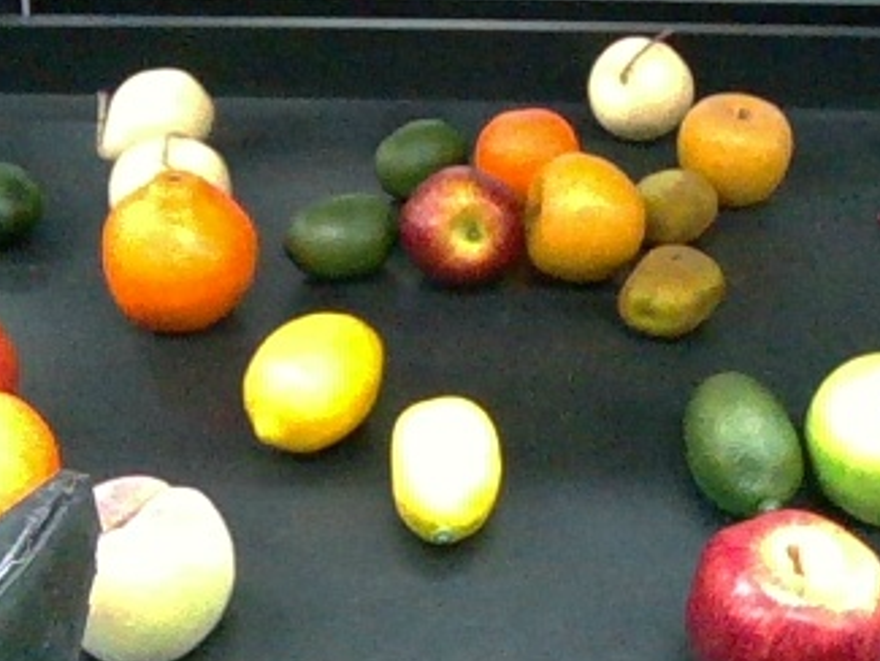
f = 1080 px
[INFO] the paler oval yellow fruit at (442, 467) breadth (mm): 56
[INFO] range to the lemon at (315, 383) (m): 0.579
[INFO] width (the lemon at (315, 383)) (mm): 77
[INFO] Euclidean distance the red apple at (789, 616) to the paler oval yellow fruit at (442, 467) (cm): 18.2
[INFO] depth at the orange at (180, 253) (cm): 67.0
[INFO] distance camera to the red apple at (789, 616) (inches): 16.3
